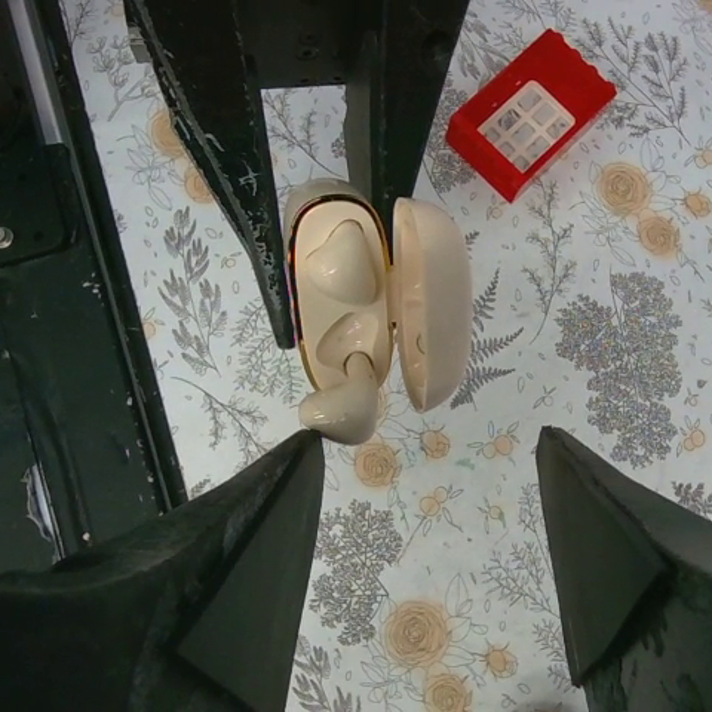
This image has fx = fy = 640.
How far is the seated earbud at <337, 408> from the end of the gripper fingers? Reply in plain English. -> 23 millimeters, roughly.
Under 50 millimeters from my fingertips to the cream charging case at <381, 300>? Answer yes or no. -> yes
